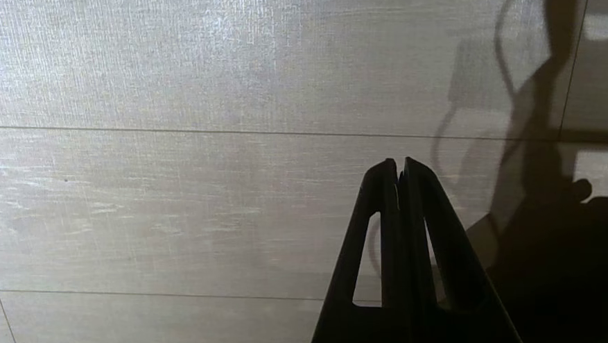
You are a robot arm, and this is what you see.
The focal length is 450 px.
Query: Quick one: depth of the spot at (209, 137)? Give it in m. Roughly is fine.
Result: 0.46 metres
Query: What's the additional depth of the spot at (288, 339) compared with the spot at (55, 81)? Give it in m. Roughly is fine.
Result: 0.08 metres
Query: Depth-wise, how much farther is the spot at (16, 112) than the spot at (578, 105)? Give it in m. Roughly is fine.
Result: 0.08 metres
